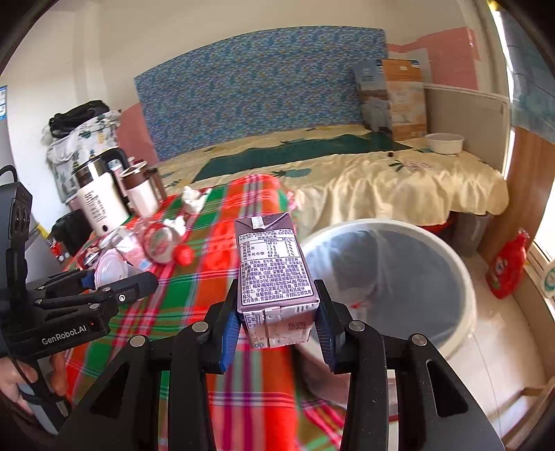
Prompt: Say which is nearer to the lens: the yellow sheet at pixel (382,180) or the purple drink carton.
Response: the purple drink carton

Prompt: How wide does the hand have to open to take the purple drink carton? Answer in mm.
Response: 35 millimeters

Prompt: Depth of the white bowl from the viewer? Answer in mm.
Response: 721 millimeters

